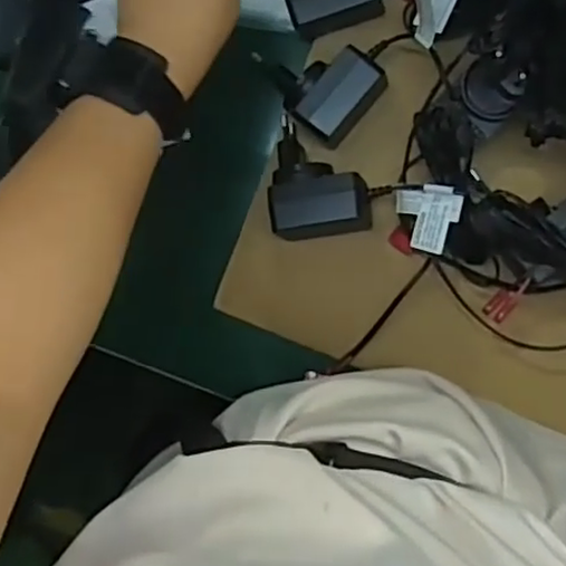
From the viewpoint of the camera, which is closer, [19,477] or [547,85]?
[19,477]

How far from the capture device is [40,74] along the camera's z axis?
363 millimetres

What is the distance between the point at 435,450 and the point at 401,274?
0.489 ft

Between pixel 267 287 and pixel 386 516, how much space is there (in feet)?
0.78

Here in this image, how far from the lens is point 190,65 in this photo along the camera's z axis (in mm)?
383

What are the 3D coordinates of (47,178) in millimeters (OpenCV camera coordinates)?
(-108, -48, 332)

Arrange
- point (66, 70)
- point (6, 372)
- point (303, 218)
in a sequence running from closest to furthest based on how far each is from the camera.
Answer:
point (6, 372)
point (66, 70)
point (303, 218)

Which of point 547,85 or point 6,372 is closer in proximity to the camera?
point 6,372

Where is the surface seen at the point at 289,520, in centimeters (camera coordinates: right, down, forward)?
(0.3, 8.5, 28.6)

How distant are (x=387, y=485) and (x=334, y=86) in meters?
0.24

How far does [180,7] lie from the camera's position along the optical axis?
1.239 feet

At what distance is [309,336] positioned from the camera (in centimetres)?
49.2

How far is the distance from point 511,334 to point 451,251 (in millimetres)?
63

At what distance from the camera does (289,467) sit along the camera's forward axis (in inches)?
12.07

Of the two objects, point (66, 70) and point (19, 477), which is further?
point (66, 70)

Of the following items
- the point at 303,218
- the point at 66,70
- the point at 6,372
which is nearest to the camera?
the point at 6,372

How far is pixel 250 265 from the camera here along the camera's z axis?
19.54 inches

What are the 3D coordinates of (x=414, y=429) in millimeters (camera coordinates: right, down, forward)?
(60, 65, 349)

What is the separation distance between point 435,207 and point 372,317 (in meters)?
0.09

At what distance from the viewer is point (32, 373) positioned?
0.32 meters

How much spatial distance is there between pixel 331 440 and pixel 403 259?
154 mm

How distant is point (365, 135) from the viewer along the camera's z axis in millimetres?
476

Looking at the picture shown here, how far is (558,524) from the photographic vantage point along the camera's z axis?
35.5 centimetres
